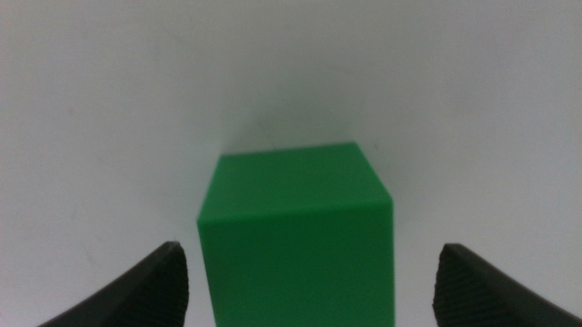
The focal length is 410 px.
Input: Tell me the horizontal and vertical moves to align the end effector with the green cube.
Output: left 0.005 metres, up 0.018 metres
